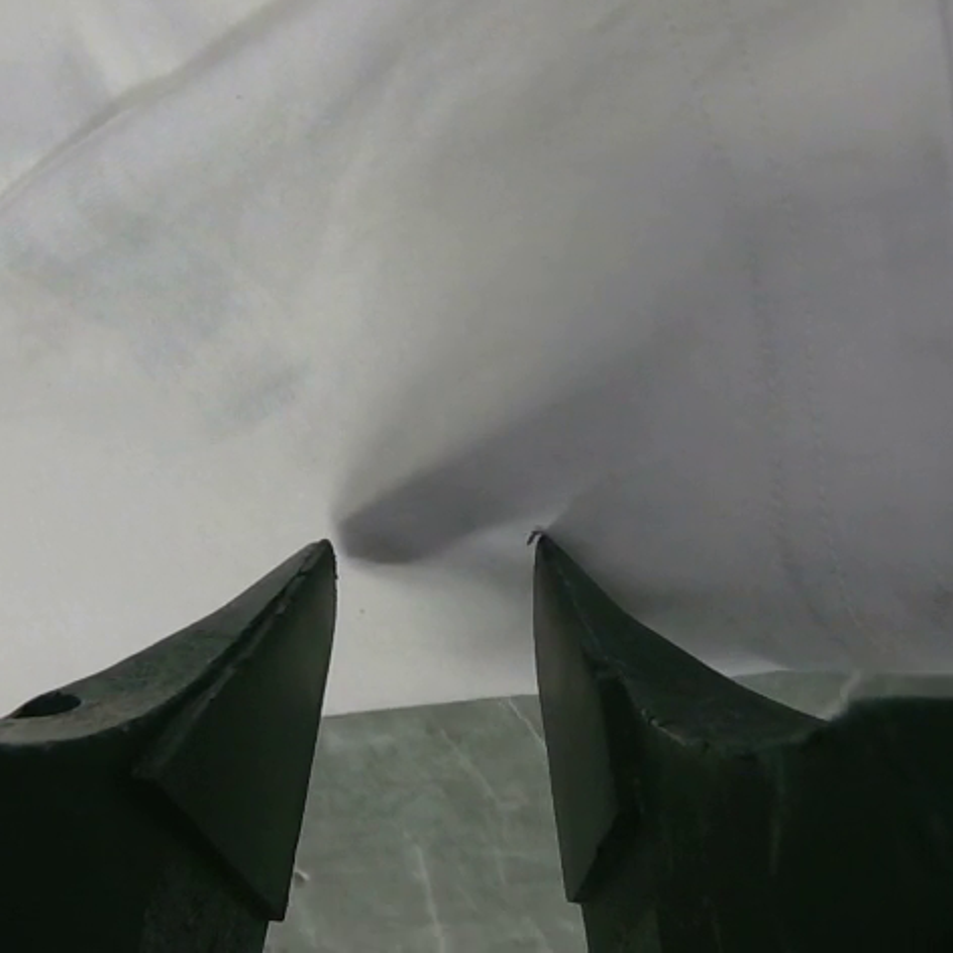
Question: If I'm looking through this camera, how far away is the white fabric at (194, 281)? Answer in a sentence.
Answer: From the viewpoint of this photo, the white fabric is 14 cm away.

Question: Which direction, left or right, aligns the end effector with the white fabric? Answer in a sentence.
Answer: Horizontally, the white fabric is offset from the gripper to the left.

